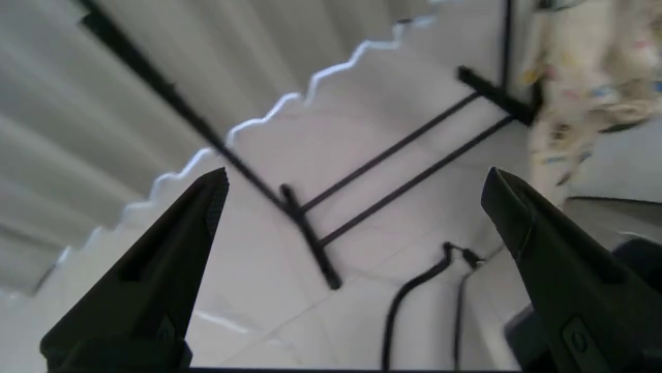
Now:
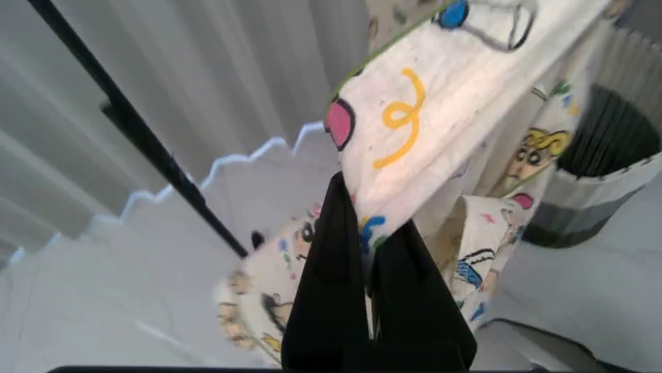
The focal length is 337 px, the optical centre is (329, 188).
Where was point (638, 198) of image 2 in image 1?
out of view
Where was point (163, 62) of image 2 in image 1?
[156, 25]
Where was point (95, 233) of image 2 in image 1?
[130, 221]
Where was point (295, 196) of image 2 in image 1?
[318, 143]
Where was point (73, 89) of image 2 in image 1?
[75, 71]
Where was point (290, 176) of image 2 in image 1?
[309, 125]
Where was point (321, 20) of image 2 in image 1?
out of view
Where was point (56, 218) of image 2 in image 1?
[90, 211]
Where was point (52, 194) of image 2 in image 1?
[80, 187]
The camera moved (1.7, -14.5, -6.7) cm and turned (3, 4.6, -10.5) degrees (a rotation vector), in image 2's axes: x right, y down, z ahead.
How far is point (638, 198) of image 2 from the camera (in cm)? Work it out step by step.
Match in image 1: out of view, so can't triangulate
Depth by eye ≈ 103.0 cm
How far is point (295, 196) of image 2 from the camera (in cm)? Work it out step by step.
Match in image 1: (318, 143)
Lens distortion: small
Without the rotation = (318, 143) rotated by (-3, -4.6, 10.5) degrees = (298, 157)
Parallax in y = 157 - 196 = -39 px
Pixels from centre = 157 - 188 = -31 px
Depth = (focal length * move down - pixels from centre * move ahead) / parallax = (337 * (-14.5) - (-31) * (-6.7)) / (-39) = (-4886.5 - 207.7) / (-39) = -5094.2 / (-39) = 130.6 cm
